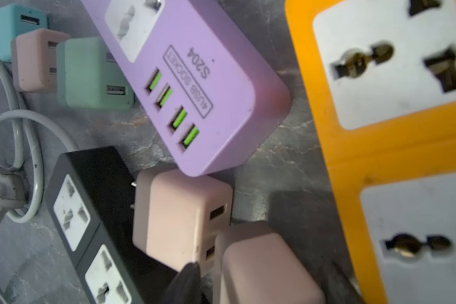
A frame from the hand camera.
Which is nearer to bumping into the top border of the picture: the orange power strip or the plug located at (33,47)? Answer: The plug
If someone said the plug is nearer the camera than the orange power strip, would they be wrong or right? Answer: Wrong
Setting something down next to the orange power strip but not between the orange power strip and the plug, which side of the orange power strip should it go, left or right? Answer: Right
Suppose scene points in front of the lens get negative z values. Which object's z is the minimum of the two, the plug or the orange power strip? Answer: The plug
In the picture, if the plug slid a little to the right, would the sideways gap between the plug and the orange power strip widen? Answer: No
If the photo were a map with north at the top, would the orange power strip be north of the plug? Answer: No
